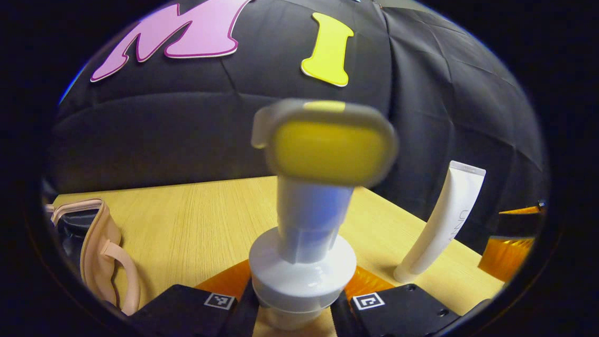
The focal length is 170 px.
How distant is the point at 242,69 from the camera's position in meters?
0.29

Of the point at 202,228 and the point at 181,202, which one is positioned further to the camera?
the point at 181,202

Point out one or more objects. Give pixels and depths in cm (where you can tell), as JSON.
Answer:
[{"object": "pump bottle", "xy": [303, 262], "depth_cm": 6.4}, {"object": "pink suitcase", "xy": [100, 251]}, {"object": "tabletop", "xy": [195, 219], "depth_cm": 25.0}]

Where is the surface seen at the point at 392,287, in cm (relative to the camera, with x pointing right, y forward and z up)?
(5.4, 6.3, -7.6)

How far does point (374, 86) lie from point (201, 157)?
57.9 centimetres

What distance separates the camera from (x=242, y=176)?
437 mm

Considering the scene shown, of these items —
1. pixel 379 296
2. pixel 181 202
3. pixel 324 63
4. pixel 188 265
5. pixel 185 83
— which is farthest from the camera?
pixel 324 63

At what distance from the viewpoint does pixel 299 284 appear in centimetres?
5.8

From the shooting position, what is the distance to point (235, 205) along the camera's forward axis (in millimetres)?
313

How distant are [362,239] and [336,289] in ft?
0.73

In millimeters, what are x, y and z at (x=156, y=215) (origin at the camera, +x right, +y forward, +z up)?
(-275, 230, -94)

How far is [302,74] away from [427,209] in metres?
0.68

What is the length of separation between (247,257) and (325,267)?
6.81 inches

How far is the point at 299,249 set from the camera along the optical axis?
0.06 meters

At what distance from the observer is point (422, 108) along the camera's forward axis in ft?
1.57

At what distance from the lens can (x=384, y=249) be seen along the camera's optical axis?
8.78 inches

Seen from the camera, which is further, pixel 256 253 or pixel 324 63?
pixel 324 63

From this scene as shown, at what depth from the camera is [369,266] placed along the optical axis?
19.0 cm
